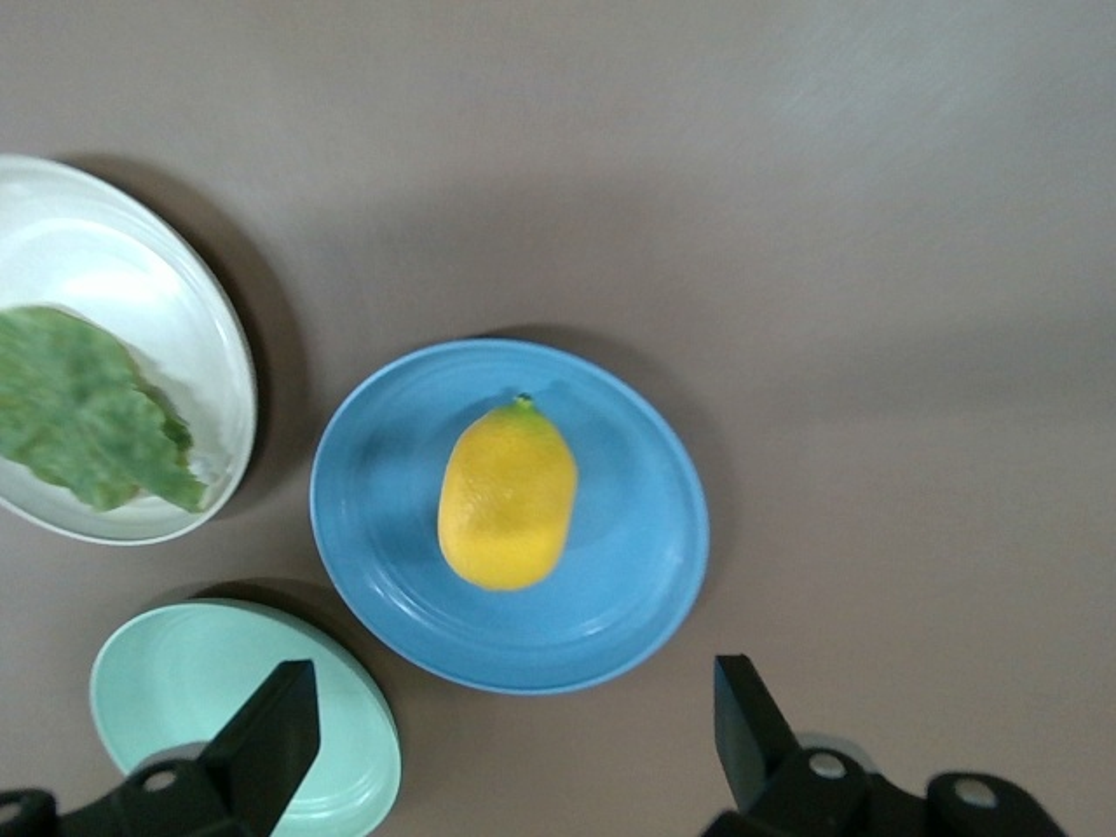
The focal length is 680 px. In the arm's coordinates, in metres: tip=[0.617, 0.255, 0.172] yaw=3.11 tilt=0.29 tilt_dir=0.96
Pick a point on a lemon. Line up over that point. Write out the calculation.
Lemon: at (510, 496)
Where the gripper would land: (594, 417)
Offset right in the picture ≈ -0.030 m
Offset up in the picture ≈ -0.016 m
Picture right, in the arm's axes = (cos(yaw), sin(yaw)) = (cos(3.11), sin(3.11)) = (-1.000, 0.032)
Picture up, in the arm's axes = (-sin(yaw), cos(yaw)) = (-0.032, -1.000)
Move = offset right * picture right + offset up * picture up = -0.030 * (-1.000, 0.032) + (-0.016) * (-0.032, -1.000) = (0.031, 0.015) m
New position = tip + move = (0.617, 0.255) + (0.031, 0.015) = (0.648, 0.270) m
Length of the move = sqrt(0.031^2 + 0.015^2) = 0.034 m
Lined up before the move (within 0.02 m)? 0.034 >= 0.02, so no
